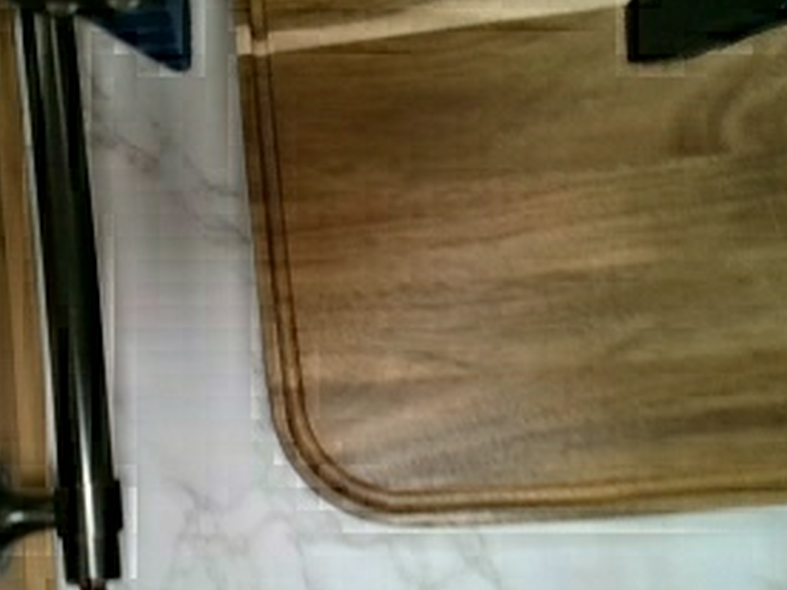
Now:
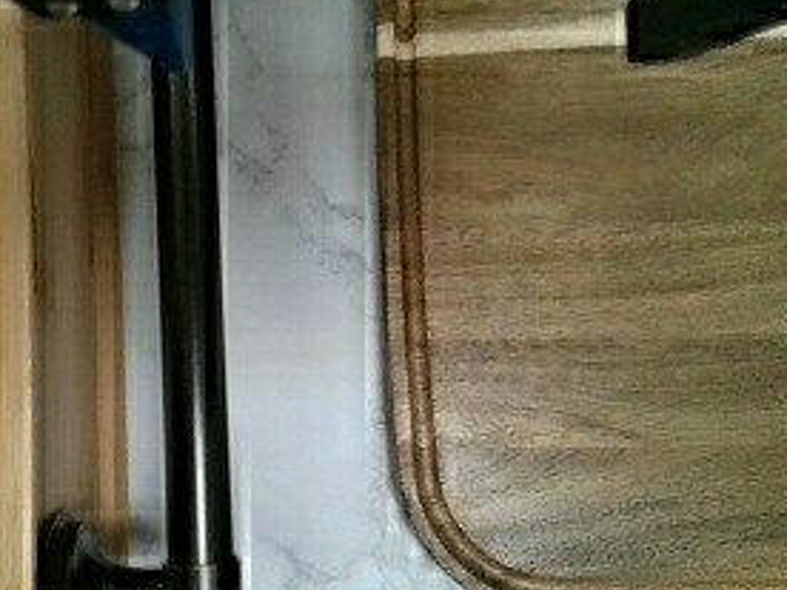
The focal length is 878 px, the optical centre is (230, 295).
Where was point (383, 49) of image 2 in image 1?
[241, 48]
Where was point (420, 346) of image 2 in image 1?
[286, 301]
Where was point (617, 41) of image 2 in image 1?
[437, 27]
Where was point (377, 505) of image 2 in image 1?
[261, 442]
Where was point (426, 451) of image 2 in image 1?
[294, 391]
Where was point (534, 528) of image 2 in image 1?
[388, 448]
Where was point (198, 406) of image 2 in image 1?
[77, 353]
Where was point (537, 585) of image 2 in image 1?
[393, 498]
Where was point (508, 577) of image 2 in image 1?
[368, 492]
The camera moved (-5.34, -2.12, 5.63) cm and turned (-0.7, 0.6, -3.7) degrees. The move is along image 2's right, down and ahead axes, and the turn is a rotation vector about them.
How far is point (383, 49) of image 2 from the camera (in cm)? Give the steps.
Match in image 1: (241, 48)
Lens distortion: small
Without the rotation = (241, 48) rotated by (0.7, -0.6, 3.7) degrees = (248, 37)
Shift in x = 248 − 383 = -135 px
Pixels from centre = 248 − 230 = 18 px
Depth = (focal length × move right − pixels from centre × move ahead) / shift = (878 × (-5.34) − 18 × 5.63) / (-135) = (-4688.52 − 101.34) / (-135) = -4789.86 / (-135) = 35.5 cm
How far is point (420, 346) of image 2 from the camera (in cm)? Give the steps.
Match in image 1: (286, 301)
Lens distortion: small
Without the rotation = (286, 301) rotated by (0.7, -0.6, 3.7) degrees = (277, 294)
Shift in x = 277 − 420 = -143 px
Pixels from centre = 277 − 230 = 47 px
Depth = (focal length × move right − pixels from centre × move ahead) / shift = (878 × (-5.34) − 47 × 5.63) / (-143) = (-4688.52 − 264.61) / (-143) = -4953.13 / (-143) = 34.6 cm
